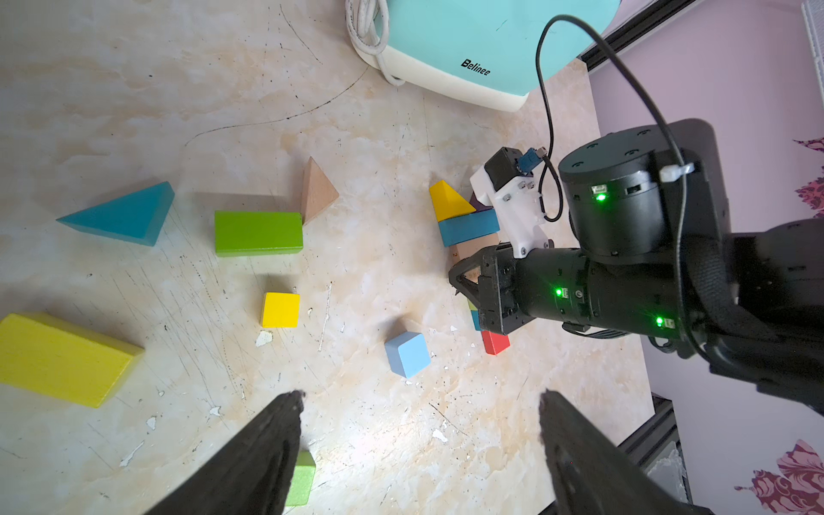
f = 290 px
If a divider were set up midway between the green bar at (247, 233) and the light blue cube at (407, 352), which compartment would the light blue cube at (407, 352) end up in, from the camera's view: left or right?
right

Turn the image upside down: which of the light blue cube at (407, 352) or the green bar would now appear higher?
the light blue cube

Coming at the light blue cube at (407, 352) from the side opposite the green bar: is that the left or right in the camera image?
right

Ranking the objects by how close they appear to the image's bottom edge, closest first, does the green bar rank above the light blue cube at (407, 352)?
no

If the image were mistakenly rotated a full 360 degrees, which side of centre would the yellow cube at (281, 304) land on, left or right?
left

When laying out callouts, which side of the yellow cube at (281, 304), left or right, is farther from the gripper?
left

